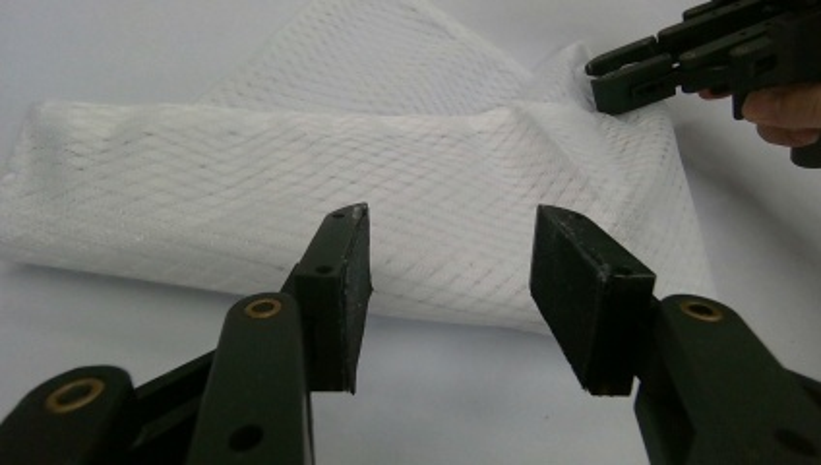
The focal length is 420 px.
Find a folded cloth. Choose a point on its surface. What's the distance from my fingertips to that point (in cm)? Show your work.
Where the fingertips would meet: at (446, 260), depth ≈ 11.4 cm
Folded cloth: at (291, 194), depth ≈ 16.2 cm
Ahead = object depth - fingertip depth = 16.2 - 11.4 = 4.8 cm
Right of the fingertips ≈ -5.6 cm
Down from the fingertips ≈ -2.2 cm
Total distance = √(ahead² + right² + down²) = √(4.8² + (-5.6)² + (-2.2)²) = 7.7 cm
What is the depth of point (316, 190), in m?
0.17
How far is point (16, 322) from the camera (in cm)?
11.8
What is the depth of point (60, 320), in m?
0.12
